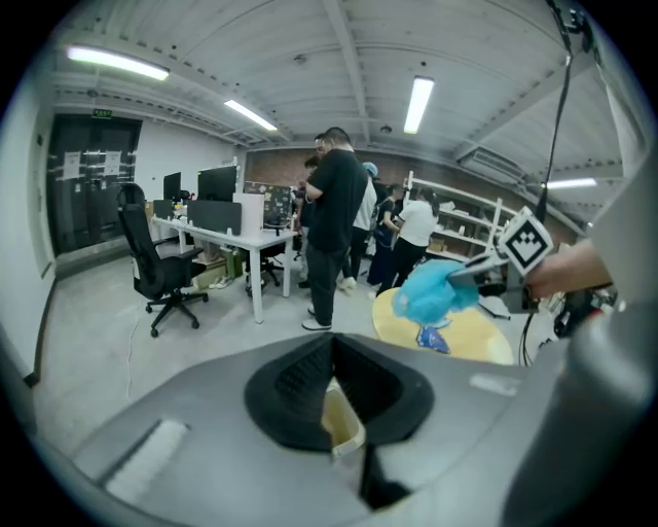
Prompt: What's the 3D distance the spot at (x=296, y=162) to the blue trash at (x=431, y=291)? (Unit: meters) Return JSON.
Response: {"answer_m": 4.38}

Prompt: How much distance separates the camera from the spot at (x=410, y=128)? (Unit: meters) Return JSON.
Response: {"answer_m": 1.80}

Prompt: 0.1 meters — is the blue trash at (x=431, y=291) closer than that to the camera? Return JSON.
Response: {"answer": false}

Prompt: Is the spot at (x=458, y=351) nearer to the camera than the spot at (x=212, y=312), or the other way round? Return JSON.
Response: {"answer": "spot at (x=458, y=351)"}

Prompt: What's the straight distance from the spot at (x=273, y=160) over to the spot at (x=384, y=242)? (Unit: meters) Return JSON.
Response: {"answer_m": 3.84}

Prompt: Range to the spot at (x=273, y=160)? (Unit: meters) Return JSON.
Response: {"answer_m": 3.81}

